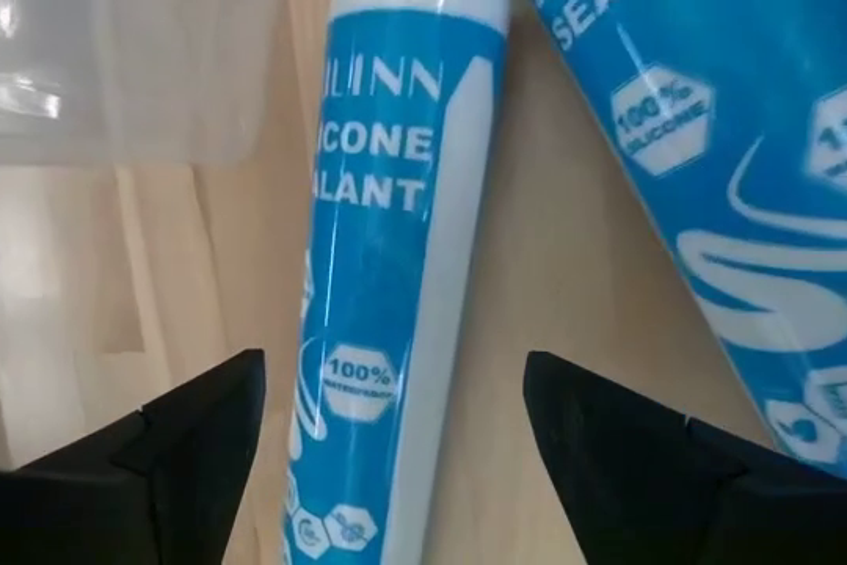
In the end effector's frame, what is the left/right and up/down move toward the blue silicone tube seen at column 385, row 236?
Left: 0.2 centimetres, then up: 2.4 centimetres
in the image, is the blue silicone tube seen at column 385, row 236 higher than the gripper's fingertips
Yes
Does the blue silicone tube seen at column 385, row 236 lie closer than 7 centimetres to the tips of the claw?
Yes
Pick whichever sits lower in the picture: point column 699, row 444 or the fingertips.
Point column 699, row 444
